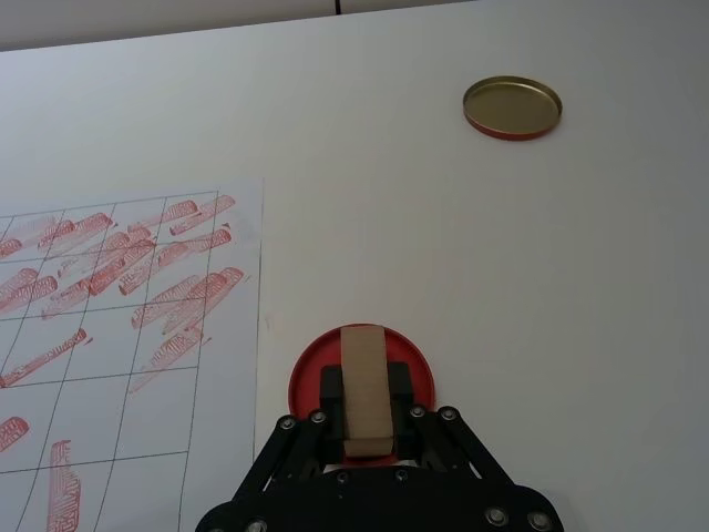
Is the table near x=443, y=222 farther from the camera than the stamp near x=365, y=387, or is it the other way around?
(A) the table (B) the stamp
A
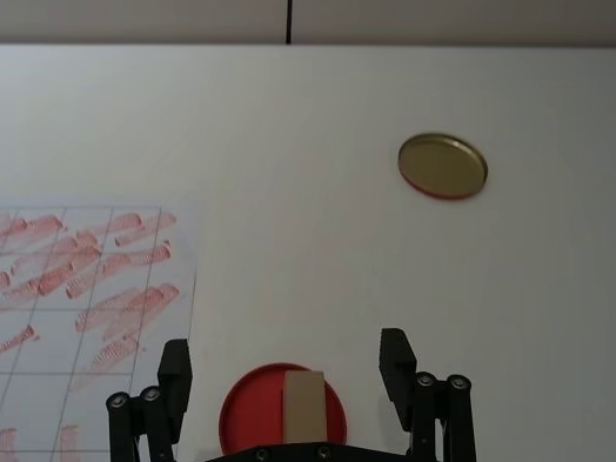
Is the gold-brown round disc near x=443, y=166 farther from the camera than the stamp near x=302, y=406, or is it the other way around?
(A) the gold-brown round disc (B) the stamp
A
